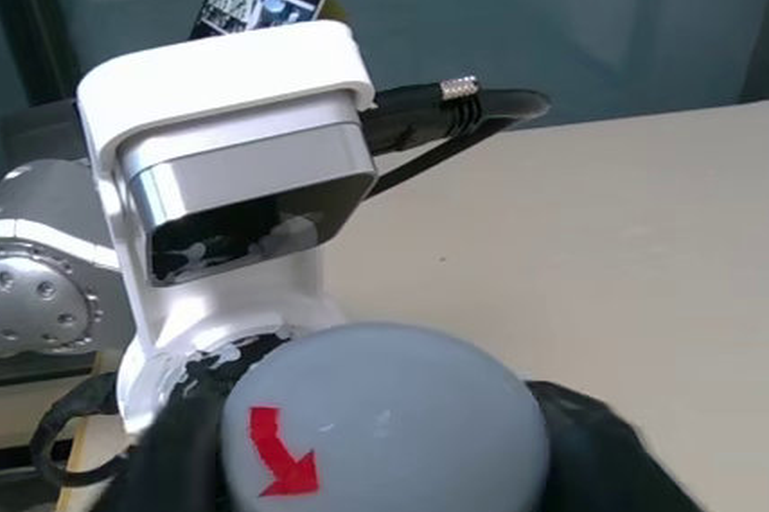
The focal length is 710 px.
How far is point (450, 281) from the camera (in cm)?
45.1
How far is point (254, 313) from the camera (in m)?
0.18
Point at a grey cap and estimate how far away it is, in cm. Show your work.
Location: (385, 446)
Endpoints: (223, 460), (547, 460)
Apparent size = 547 - 223 = 324 px
Actual size ≈ 4.6 cm
Distance = focal length · actual size / apparent size = 710 · 4.6 / 324 = 10.1 cm
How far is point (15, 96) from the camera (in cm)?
93.5
